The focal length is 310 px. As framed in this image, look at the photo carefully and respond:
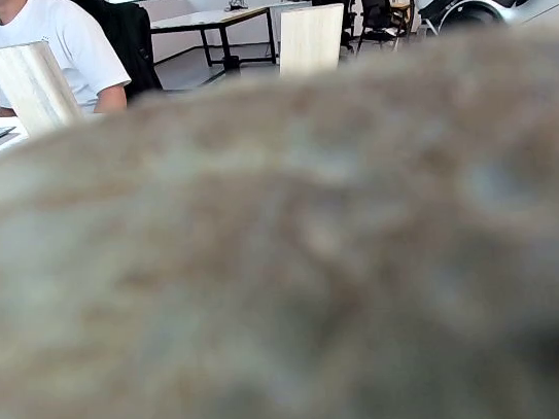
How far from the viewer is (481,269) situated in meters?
0.06

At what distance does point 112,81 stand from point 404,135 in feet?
4.04

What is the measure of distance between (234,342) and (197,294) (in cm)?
1.7

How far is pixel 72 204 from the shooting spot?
0.10 metres

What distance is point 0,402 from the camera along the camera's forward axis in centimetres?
5.2

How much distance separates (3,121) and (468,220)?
3.958 ft

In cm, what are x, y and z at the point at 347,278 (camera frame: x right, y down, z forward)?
(1.3, 1.3, 5.9)

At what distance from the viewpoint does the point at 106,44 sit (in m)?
1.10

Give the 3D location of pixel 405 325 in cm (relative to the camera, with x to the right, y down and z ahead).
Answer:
(2.0, 1.9, 4.9)

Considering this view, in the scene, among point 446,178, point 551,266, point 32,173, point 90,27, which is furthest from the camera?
point 90,27

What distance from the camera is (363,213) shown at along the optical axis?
0.07 m

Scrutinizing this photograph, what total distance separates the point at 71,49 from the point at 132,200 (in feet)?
4.06

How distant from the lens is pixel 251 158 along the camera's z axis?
3.79 inches

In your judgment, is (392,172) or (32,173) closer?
(392,172)

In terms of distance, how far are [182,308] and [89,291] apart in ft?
0.08

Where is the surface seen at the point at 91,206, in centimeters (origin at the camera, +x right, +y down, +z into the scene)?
(-5.6, -0.1, 9.5)

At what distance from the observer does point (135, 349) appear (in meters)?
0.05

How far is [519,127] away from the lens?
0.306 ft

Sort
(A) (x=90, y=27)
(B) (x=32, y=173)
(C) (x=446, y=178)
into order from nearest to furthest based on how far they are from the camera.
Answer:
(C) (x=446, y=178) → (B) (x=32, y=173) → (A) (x=90, y=27)

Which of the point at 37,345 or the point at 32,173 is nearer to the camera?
the point at 37,345

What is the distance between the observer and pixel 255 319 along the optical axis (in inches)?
2.14

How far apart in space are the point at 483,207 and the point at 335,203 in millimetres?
32
